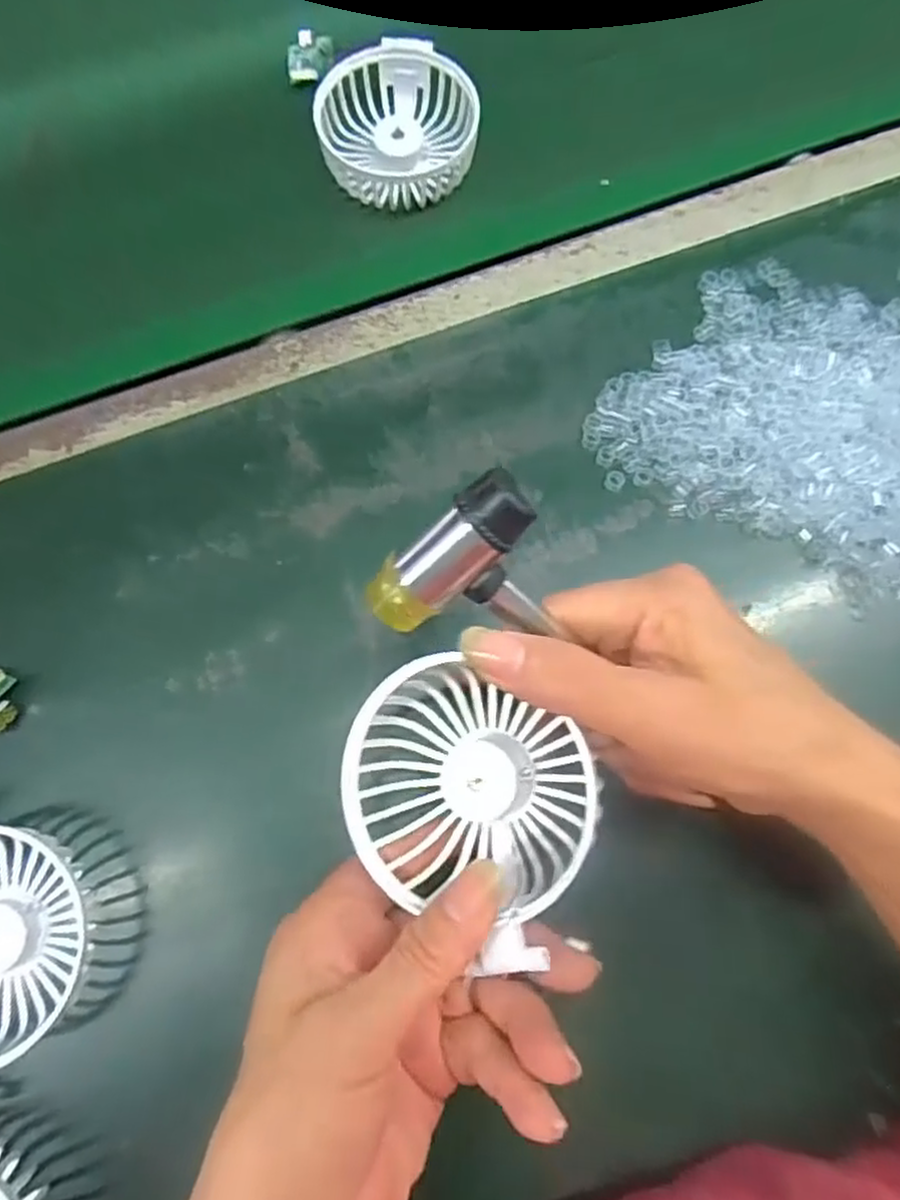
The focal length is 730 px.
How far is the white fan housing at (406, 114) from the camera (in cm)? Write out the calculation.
Edges: (396, 37), (396, 211)
Real span ~ 9.8 cm
Span in the image = 211 - 37 = 174 px
Distance = focal length * real span / span in the image = 730 * 9.8 / 174 = 41.1 cm
